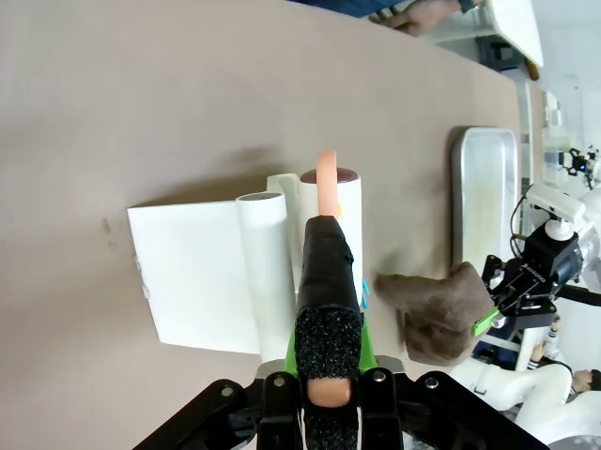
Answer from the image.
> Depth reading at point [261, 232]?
Approx. 17 cm.
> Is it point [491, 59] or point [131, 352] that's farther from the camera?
Point [491, 59].
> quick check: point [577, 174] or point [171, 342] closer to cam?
Point [171, 342].
